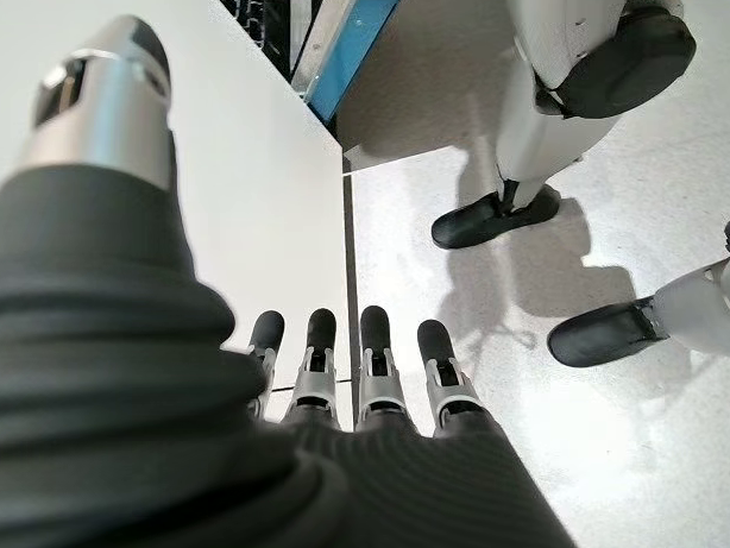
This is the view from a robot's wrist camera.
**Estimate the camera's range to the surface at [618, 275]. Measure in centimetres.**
52.3 cm.

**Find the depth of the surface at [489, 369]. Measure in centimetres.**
53.3 cm.

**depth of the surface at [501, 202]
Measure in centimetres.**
54.4 cm.

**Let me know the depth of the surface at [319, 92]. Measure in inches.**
20.3 in.

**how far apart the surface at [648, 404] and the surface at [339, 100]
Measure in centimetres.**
54.6 cm.

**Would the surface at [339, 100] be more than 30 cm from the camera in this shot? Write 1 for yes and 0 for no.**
1

